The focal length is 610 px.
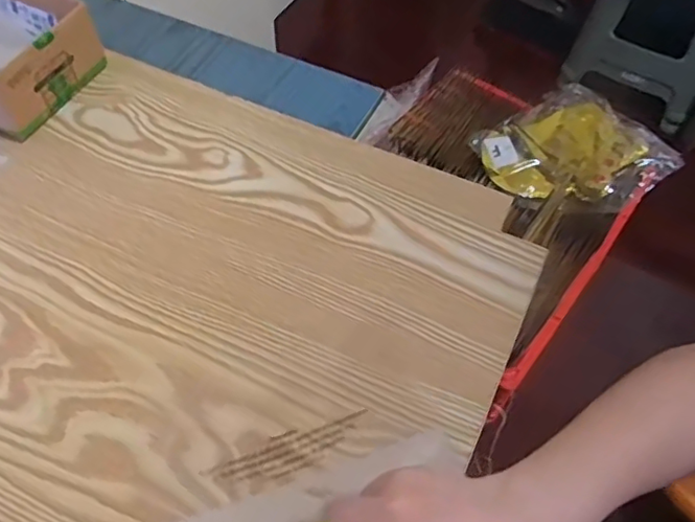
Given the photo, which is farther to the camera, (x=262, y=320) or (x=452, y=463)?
(x=262, y=320)

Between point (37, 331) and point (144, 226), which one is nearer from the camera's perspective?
point (37, 331)

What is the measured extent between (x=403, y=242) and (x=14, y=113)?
0.356 m

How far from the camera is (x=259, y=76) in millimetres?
664

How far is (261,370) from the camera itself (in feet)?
1.433

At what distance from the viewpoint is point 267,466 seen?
1.288ft

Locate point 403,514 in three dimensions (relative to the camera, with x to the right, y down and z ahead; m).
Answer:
(0.028, 0.125, 0.301)

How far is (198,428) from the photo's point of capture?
1.349 ft

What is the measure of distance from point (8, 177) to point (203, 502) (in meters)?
0.337

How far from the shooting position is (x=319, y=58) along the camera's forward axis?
2395mm

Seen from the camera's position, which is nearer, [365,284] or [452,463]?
[452,463]

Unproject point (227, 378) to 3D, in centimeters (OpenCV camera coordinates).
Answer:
(-8.5, 8.3, 43.2)

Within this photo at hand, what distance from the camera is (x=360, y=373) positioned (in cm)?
43.9

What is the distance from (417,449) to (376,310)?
11.1cm

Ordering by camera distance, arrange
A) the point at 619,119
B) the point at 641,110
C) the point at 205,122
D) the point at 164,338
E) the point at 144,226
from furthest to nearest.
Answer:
the point at 641,110 > the point at 619,119 > the point at 205,122 > the point at 144,226 > the point at 164,338

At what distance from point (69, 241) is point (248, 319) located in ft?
0.548

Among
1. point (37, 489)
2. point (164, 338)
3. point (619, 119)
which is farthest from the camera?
point (619, 119)

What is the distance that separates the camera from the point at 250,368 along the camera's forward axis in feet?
1.435

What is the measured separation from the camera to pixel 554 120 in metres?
0.926

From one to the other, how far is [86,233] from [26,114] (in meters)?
0.135

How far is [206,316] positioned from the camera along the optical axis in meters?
0.461

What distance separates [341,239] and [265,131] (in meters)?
0.143

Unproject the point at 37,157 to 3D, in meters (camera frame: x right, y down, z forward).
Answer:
(-0.277, -0.092, 0.549)
